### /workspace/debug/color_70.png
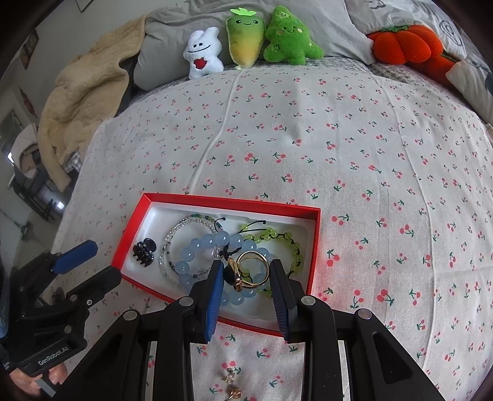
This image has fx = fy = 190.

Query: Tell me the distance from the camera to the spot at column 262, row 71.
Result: 30.5 cm.
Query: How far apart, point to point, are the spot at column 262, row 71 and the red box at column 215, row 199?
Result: 32.3 cm.
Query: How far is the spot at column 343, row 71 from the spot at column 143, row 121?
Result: 46.3 cm.
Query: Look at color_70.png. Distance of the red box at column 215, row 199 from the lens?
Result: 15.7 cm.
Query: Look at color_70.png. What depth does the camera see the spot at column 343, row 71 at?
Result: 26.7 cm.
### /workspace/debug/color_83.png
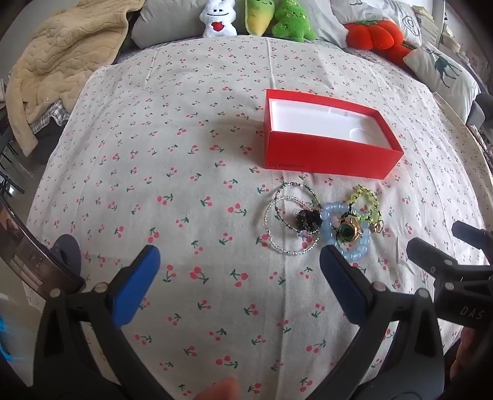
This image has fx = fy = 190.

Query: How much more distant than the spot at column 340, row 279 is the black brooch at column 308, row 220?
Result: 10.0 cm.
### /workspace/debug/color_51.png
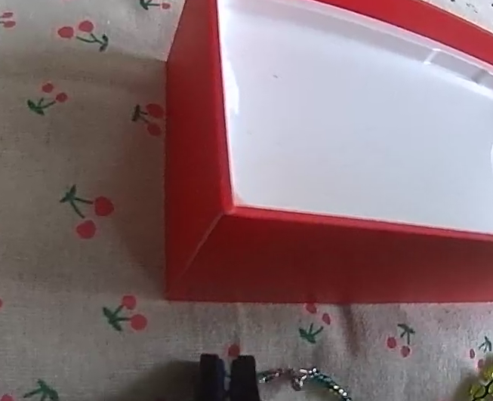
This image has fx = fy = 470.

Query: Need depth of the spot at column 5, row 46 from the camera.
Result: 14.1 cm.
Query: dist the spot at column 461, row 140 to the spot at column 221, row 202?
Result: 10.7 cm.
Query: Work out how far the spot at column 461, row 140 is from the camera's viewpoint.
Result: 15.1 cm.
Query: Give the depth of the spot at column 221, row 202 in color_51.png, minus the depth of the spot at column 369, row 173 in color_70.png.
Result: -10.2 cm.
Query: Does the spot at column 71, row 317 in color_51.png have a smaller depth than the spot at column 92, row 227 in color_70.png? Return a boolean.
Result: True
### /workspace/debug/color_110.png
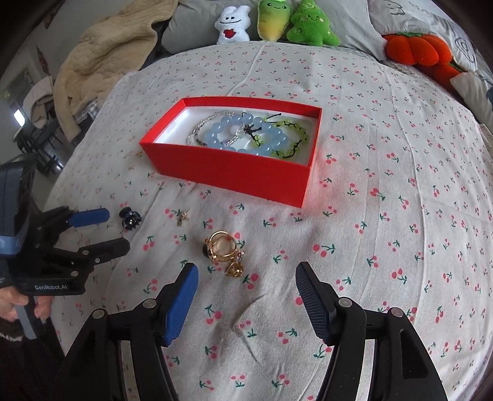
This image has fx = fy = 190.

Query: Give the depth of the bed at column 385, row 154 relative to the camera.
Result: 18.5 cm.
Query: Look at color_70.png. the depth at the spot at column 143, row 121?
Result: 36.7 cm.
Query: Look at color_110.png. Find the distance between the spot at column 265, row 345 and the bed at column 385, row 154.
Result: 24.8 cm.
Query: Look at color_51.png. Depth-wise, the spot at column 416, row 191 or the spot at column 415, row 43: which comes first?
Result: The spot at column 416, row 191.
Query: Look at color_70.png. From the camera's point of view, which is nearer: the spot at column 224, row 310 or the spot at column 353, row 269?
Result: The spot at column 224, row 310.
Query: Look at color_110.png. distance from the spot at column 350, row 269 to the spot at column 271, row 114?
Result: 17.3 cm.
